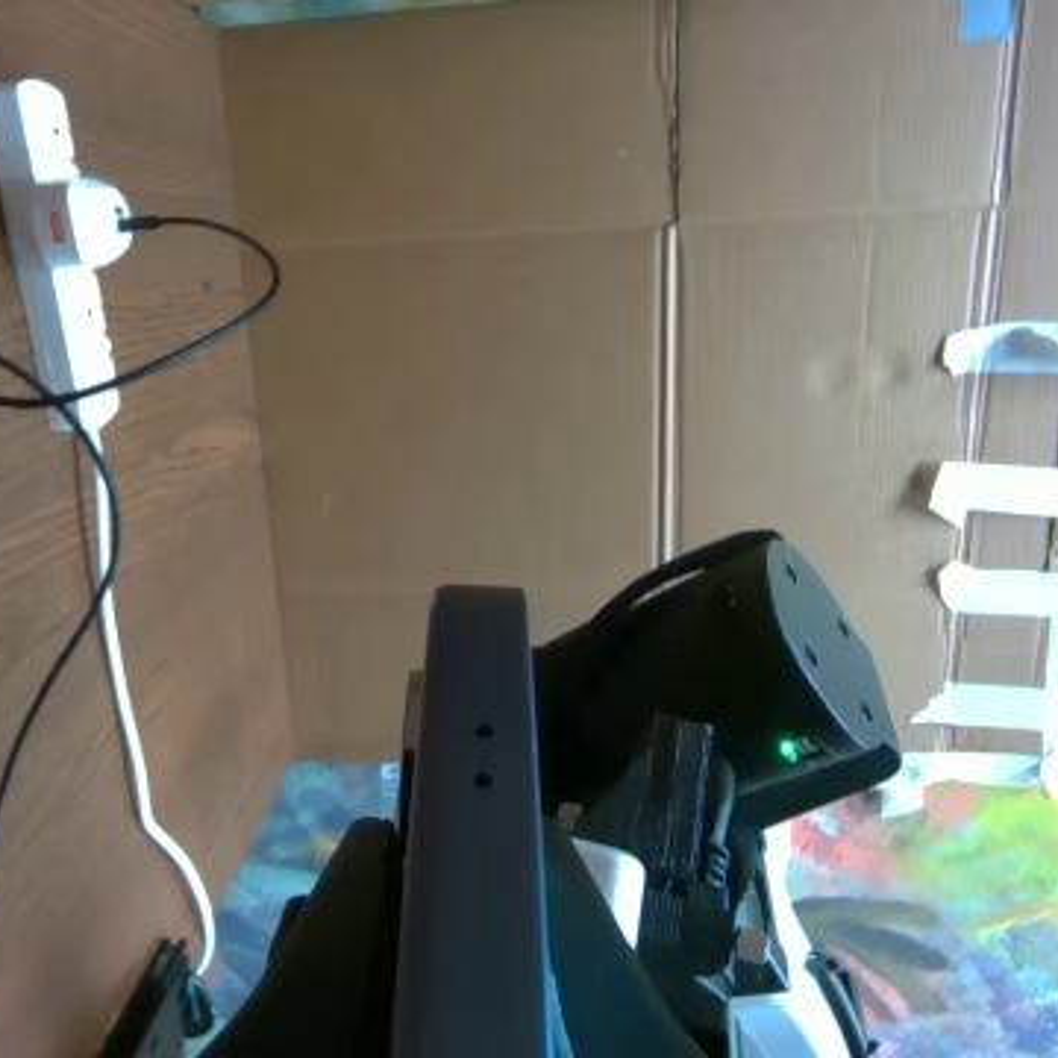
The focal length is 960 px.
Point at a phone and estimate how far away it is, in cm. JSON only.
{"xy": [471, 768], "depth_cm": 8.5}
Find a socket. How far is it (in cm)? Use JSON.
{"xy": [51, 280], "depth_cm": 56.9}
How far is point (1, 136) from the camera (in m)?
0.55
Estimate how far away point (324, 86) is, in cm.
92.0
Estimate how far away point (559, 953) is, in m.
0.07
